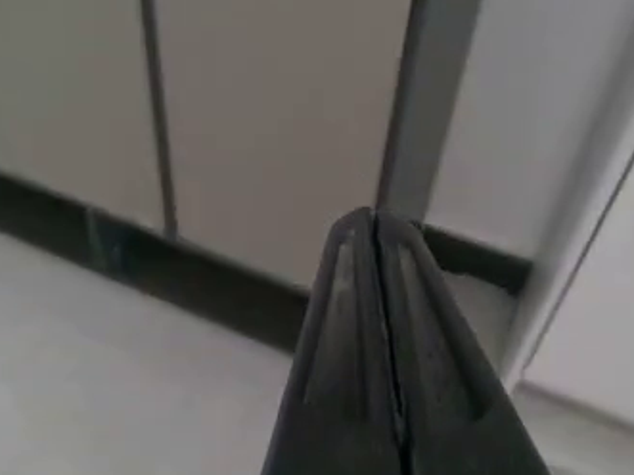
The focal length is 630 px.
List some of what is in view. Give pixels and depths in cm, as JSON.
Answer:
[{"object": "dark cabinet", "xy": [248, 77], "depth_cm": 55.7}]

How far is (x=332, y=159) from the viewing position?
1.898ft

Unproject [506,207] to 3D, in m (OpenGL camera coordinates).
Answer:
(0.262, 0.040, -0.859)

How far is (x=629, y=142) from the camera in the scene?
462mm

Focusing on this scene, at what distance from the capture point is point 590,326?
593mm

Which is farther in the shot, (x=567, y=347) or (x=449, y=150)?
(x=449, y=150)

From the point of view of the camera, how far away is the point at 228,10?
0.524m

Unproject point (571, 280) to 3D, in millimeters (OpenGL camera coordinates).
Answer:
(233, -40, -565)

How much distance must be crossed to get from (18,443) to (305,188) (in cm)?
45.8

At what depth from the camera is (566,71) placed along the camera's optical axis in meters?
0.710

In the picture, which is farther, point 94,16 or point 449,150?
point 449,150

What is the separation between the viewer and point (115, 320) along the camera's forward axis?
842 millimetres

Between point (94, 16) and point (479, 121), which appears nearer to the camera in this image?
point (94, 16)

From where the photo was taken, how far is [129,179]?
2.309ft

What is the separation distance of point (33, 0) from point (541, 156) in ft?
1.961

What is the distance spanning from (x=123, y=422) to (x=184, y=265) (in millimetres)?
228

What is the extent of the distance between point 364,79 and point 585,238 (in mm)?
232

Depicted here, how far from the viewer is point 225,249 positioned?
72.2 centimetres
